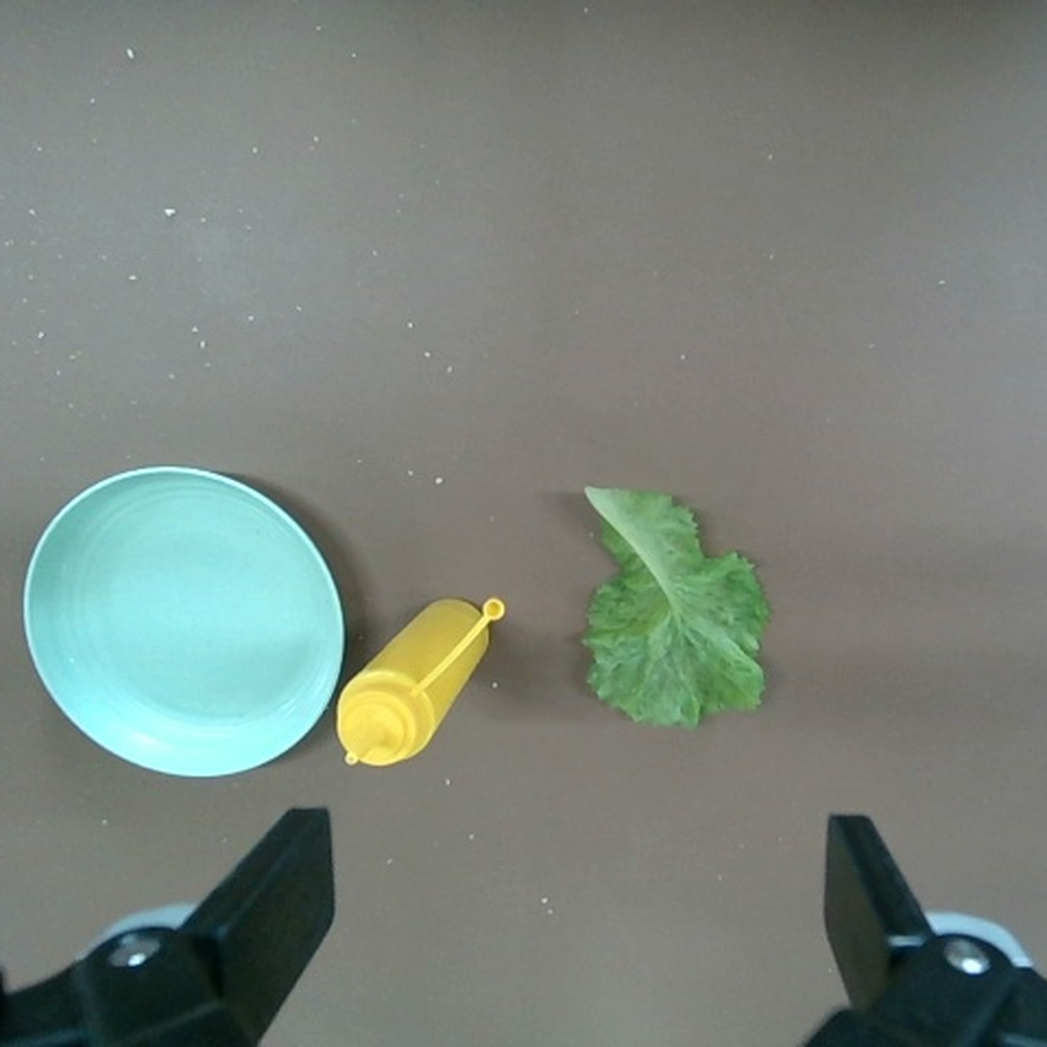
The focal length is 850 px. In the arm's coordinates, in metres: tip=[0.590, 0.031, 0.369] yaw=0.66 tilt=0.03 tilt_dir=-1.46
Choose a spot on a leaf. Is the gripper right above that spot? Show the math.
Leaf: at (677, 620)
Where the gripper would land: (629, 545)
Error right in the image ≈ 0.028 m
Error up in the image ≈ -0.050 m
Image right, in the arm's axes = (cos(yaw), sin(yaw)) = (cos(0.66), sin(0.66)) = (0.790, 0.613)
Image up, in the arm's axes = (-sin(yaw), cos(yaw)) = (-0.613, 0.790)
Move = error right · image right + error up · image up = 0.028 · (0.790, 0.613) + (-0.050) · (-0.613, 0.790) = (0.053, -0.022) m
Goal = tip + move = (0.590, 0.031) + (0.053, -0.022) = (0.643, 0.009) m
Length of the move = √(0.053² + (-0.022)²) = 0.057 m
Lined up (within 0.02 m)? 0.057 ≥ 0.02, so no
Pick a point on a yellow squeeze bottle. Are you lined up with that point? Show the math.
Yellow squeeze bottle: at (398, 699)
Where the gripper would land: (629, 545)
Error right in the image ≈ -0.105 m
Error up in the image ≈ -0.051 m
Image right, in the arm's axes = (cos(yaw), sin(yaw)) = (cos(0.66), sin(0.66)) = (0.790, 0.613)
Image up, in the arm's axes = (-sin(yaw), cos(yaw)) = (-0.613, 0.790)
Move = error right · image right + error up · image up = -0.105 · (0.790, 0.613) + (-0.051) · (-0.613, 0.790) = (-0.052, -0.105) m
Goal = tip + move = (0.590, 0.031) + (-0.052, -0.105) = (0.538, -0.074) m
Length of the move = √((-0.052)² + (-0.105)²) = 0.117 m
Lined up (within 0.02 m)? 0.117 ≥ 0.02, so no
